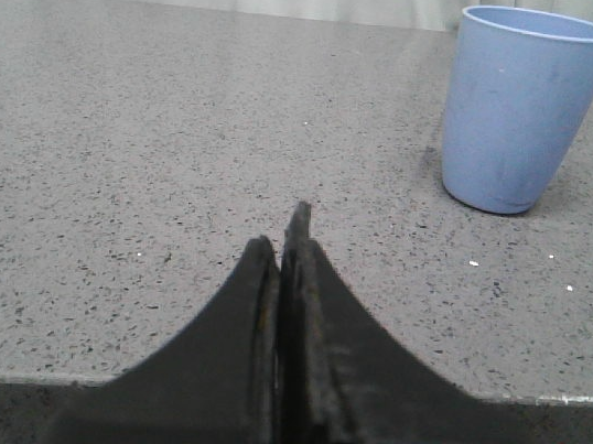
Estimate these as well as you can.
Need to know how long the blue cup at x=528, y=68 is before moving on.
approximately 12.1 cm

